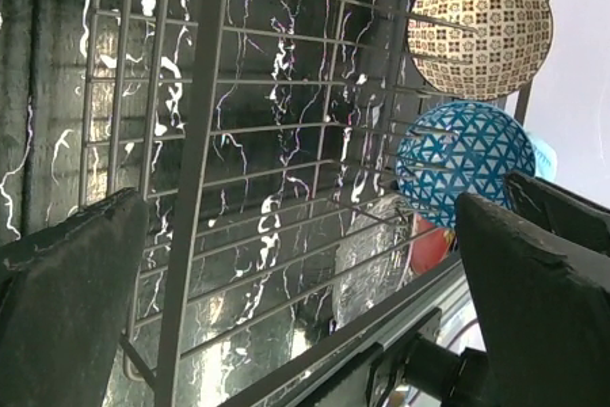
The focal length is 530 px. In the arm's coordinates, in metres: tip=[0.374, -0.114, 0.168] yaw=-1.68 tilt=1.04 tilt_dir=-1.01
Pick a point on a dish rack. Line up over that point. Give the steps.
Dish rack: pixel (366, 83)
Where the gripper would land: (28, 107)
Error right in the image: about 0.297 m
Error up in the image: about -0.038 m (measured in the arm's xy plane; from this camera angle, the point appears above the landing spot)
Image right, in the arm's axes = (cos(yaw), sin(yaw)) = (cos(-1.68), sin(-1.68)) = (-0.109, -0.994)
Image up, in the arm's axes = (-sin(yaw), cos(yaw)) = (0.994, -0.109)
Move = error right * image right + error up * image up = 0.297 * (-0.109, -0.994) + (-0.038) * (0.994, -0.109) = (-0.070, -0.291) m
Target = tip + move = (0.374, -0.114) + (-0.070, -0.291) = (0.304, -0.405) m
Length of the move = sqrt((-0.070)^2 + (-0.291)^2) = 0.299 m
Already lined up (within 0.02 m)? 0.299 >= 0.02, so no
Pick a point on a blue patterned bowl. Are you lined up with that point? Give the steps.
Blue patterned bowl: pixel (462, 145)
Where the gripper would land: (28, 107)
Error right in the image: about 0.286 m
Error up in the image: about -0.072 m
Image right, in the arm's axes = (cos(yaw), sin(yaw)) = (cos(-1.68), sin(-1.68)) = (-0.109, -0.994)
Image up, in the arm's axes = (-sin(yaw), cos(yaw)) = (0.994, -0.109)
Move = error right * image right + error up * image up = 0.286 * (-0.109, -0.994) + (-0.072) * (0.994, -0.109) = (-0.103, -0.276) m
Target = tip + move = (0.374, -0.114) + (-0.103, -0.276) = (0.271, -0.390) m
Length of the move = sqrt((-0.103)^2 + (-0.276)^2) = 0.295 m
Lined up (within 0.02 m)? 0.295 >= 0.02, so no
